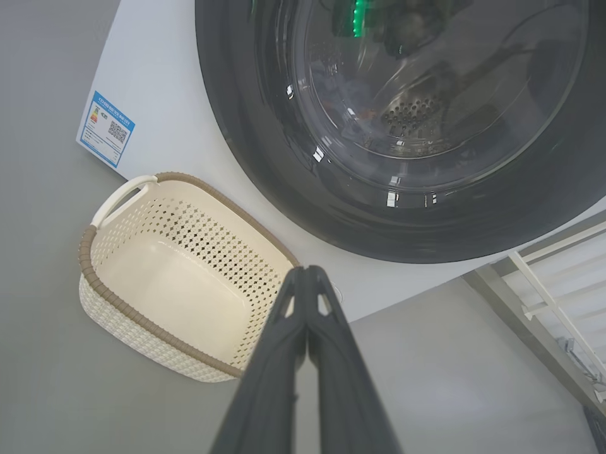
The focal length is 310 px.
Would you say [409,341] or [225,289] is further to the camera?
[409,341]

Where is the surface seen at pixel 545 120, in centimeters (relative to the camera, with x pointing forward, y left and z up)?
(29.2, -24.3, 10.7)

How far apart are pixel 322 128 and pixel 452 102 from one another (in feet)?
0.500

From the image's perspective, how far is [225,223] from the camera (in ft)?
1.584

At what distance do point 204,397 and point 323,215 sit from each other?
0.961 ft

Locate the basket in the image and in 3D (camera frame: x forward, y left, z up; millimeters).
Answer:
[207,243], at (513, 155, -27)

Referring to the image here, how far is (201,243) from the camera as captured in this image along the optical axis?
0.512 metres

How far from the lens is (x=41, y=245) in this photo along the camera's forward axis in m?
0.391

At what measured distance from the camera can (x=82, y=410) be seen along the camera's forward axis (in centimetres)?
33.5

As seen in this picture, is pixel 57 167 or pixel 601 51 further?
pixel 57 167

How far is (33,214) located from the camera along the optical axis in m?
0.402

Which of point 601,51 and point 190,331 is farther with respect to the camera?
point 190,331

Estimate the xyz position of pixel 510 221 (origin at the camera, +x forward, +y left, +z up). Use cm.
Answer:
(34.0, -23.6, 0.6)

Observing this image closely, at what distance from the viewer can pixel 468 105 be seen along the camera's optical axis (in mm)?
331

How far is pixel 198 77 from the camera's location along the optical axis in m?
0.360

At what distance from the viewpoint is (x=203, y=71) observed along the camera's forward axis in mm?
332

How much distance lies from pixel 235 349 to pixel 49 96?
506mm

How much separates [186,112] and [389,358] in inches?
25.86
